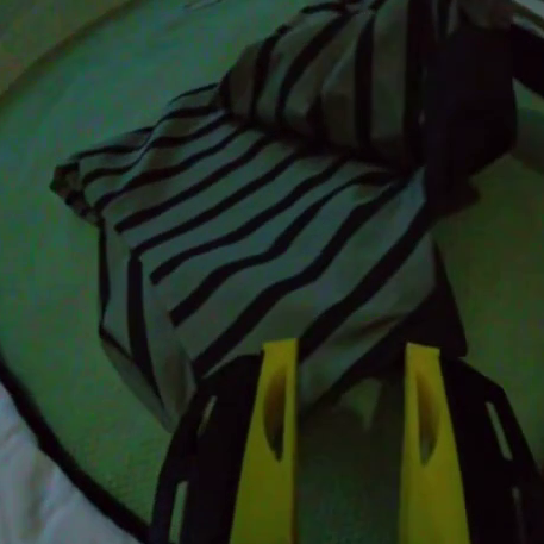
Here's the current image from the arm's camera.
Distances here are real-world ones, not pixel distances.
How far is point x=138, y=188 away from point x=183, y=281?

~6.0 inches

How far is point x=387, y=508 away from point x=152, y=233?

~13.6 inches

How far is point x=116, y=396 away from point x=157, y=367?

~2.3 inches

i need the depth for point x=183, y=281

~12.4 inches

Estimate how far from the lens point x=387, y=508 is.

~7.8 inches

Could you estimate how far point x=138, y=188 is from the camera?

~15.4 inches

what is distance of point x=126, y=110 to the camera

~22.7 inches

